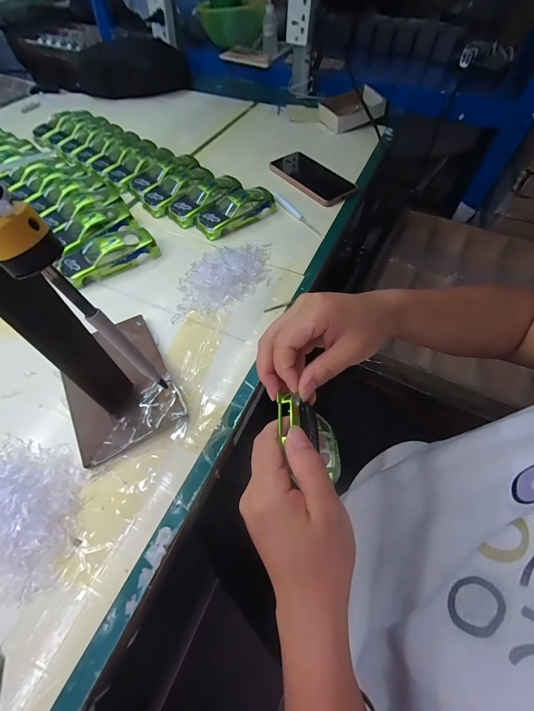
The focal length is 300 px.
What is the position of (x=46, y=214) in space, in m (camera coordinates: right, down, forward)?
(-0.328, -0.209, 0.446)

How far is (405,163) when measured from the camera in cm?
129.4

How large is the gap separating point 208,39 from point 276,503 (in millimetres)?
1122

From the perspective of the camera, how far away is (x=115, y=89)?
0.753 meters

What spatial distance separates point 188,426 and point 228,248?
262 millimetres

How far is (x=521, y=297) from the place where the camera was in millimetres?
299

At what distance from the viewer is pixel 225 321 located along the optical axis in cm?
37.2

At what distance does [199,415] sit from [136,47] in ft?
2.955

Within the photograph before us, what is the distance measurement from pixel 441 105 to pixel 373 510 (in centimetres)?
90.2

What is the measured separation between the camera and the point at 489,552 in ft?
0.699

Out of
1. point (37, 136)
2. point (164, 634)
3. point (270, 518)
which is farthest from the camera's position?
point (164, 634)

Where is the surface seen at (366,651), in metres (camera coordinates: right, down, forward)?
(0.087, 0.260, 0.263)

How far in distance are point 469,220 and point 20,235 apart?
1022 millimetres

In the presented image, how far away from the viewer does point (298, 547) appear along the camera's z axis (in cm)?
15.8

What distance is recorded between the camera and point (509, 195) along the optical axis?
65.6 centimetres

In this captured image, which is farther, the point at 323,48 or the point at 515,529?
the point at 323,48

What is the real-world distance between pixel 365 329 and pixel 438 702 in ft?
0.809

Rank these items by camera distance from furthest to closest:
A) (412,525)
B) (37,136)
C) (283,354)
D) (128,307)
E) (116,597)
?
(37,136), (128,307), (412,525), (116,597), (283,354)

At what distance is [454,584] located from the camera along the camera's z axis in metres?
0.217

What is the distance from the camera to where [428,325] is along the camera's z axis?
0.867ft

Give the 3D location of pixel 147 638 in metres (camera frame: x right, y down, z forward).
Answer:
(-0.275, 0.653, 0.692)

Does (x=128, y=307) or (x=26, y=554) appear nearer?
(x=26, y=554)

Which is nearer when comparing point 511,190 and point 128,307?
point 128,307
